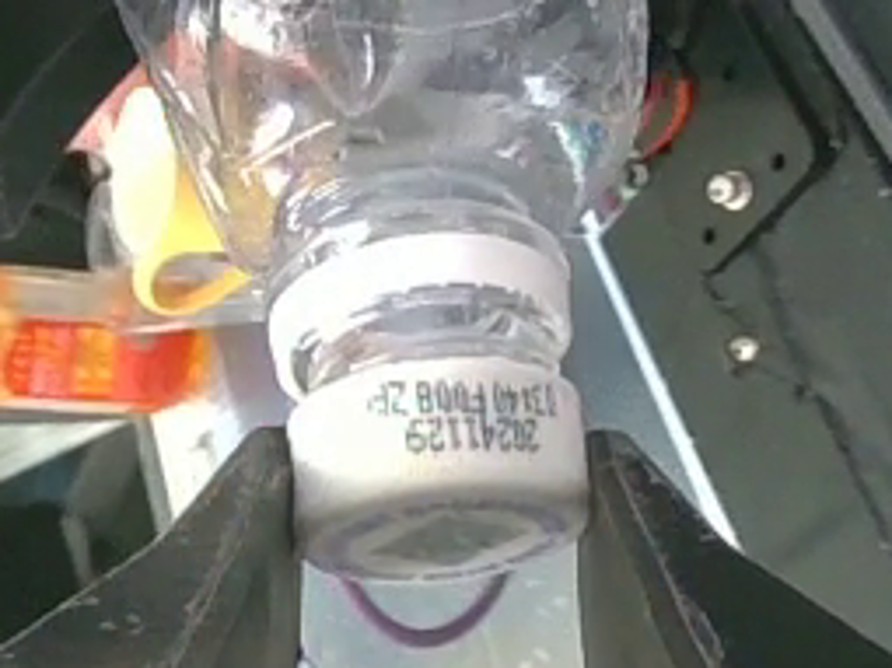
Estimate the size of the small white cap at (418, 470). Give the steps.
Actual size ≈ 2.7 cm
Opposite edges: (295, 480), (584, 458)
Size in pixels = √((584 − 295)² + (480 − 458)²) = 290 px
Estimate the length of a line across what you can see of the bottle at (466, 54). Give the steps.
Actual size ≈ 5.6 cm
Opposite edges: (171, 128), (643, 11)
Size in pixels = √((643 − 171)² + (128 − 11)²) = 486 px
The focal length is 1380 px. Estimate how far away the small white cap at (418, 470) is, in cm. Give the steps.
Depth = focal length × actual size / size in pixels = 1380 × 2.7 / 290 = 12.8 cm
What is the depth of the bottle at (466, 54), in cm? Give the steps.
Depth = focal length × actual size / size in pixels = 1380 × 5.6 / 486 = 15.9 cm
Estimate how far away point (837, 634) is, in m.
0.09
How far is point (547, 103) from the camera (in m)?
0.15
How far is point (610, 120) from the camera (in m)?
0.16
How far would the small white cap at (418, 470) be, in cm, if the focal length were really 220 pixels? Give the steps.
Depth = focal length × actual size / size in pixels = 220 × 2.7 / 290 = 2.0 cm
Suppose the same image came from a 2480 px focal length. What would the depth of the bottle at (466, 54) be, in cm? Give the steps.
Depth = focal length × actual size / size in pixels = 2480 × 5.6 / 486 = 28.6 cm
